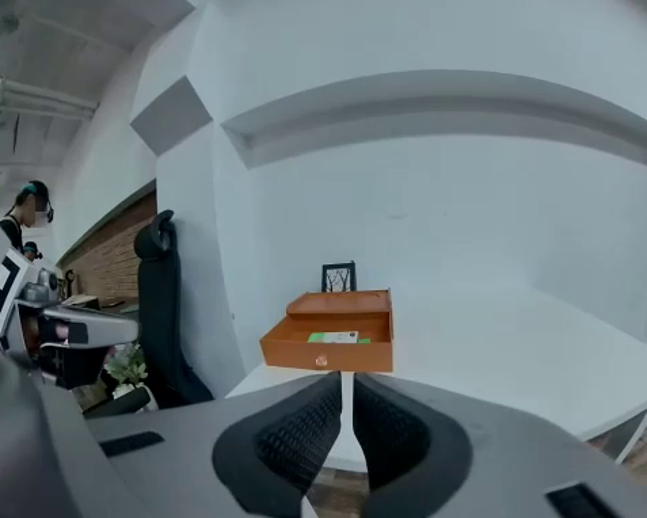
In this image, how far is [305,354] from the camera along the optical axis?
355 mm

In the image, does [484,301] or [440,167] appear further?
[440,167]

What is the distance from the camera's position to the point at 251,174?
0.90 metres

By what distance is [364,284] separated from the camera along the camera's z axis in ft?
2.57

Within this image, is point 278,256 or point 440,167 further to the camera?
point 278,256

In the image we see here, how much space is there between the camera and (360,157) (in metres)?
0.74

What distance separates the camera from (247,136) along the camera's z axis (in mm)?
884

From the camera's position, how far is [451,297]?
0.61 meters

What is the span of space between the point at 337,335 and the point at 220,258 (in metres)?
0.56

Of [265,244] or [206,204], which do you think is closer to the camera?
[206,204]

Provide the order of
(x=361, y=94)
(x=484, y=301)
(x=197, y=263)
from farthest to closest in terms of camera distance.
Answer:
1. (x=197, y=263)
2. (x=361, y=94)
3. (x=484, y=301)

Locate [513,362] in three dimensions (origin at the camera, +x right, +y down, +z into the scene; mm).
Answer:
(326, 180, 244)

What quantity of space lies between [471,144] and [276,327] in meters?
0.90

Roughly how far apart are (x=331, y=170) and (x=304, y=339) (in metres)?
0.63

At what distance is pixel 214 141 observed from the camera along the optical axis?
2.378 ft

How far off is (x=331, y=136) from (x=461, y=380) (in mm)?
885

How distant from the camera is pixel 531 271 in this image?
0.57 metres

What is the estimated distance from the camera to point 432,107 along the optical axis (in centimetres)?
63.3

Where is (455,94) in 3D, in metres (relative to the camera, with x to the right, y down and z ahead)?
(0.495, -0.658, 0.586)

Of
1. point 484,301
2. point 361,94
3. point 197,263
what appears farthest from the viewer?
point 197,263

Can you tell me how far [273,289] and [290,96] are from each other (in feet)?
2.58

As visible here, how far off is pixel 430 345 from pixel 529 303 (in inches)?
15.86

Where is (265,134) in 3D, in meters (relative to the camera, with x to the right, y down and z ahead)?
(-0.275, -0.568, 0.861)
